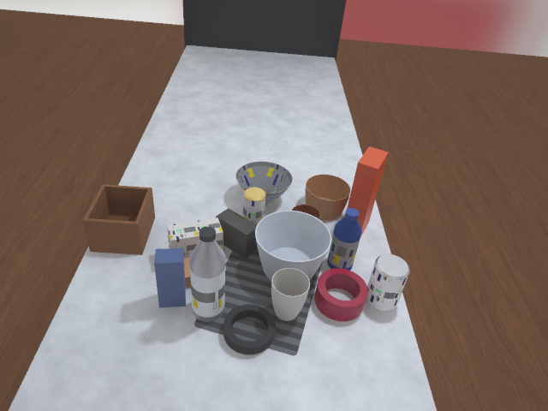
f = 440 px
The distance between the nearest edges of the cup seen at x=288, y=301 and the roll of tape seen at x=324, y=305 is 1.4 inches.
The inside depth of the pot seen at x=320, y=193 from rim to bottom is 2.9 inches.
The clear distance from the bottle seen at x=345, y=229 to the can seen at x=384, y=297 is 2.6 inches.
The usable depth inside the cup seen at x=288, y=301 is 3.4 inches.
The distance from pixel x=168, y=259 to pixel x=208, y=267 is 3.8 inches.
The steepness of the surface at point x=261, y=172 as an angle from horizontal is 59 deg.
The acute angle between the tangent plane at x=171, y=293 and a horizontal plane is 90 deg.
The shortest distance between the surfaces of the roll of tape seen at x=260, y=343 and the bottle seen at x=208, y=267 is 0.7 inches.
